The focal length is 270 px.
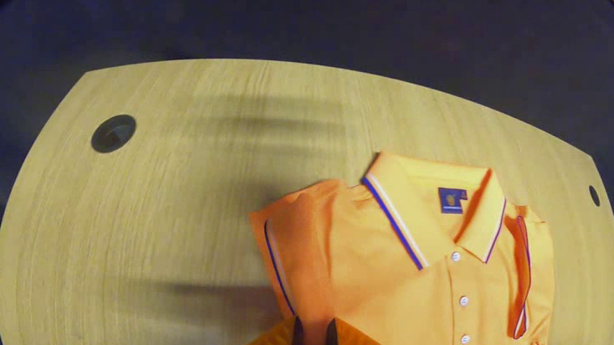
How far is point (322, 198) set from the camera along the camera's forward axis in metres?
0.226

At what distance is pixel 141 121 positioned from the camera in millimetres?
265

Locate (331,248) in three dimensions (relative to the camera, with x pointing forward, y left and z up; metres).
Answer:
(0.203, -0.019, -0.068)

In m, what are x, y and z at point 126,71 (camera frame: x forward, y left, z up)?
(0.318, 0.275, 0.190)

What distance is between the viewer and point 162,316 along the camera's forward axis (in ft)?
0.509

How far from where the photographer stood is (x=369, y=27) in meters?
0.272

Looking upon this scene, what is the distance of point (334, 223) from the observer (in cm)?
21.5

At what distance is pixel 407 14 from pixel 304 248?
0.982ft

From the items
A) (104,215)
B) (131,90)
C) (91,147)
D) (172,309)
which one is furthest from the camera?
(131,90)

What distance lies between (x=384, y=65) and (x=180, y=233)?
34.0 centimetres

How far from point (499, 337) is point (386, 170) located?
0.235m

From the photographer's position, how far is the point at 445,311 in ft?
0.599

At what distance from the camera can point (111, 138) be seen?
0.246 meters

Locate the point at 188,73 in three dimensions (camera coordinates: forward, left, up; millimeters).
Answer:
(320, 159, 160)

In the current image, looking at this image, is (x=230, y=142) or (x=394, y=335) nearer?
(x=394, y=335)

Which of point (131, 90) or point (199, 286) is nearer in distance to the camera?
point (199, 286)

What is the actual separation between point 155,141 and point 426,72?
36.1cm

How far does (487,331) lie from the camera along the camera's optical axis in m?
0.172

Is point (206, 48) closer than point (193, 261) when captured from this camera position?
No

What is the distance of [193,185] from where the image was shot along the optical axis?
0.745 feet

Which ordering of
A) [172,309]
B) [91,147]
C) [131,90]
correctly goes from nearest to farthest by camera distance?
[172,309] < [91,147] < [131,90]

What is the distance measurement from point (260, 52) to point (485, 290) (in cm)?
41.7

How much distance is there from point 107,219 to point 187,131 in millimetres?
131
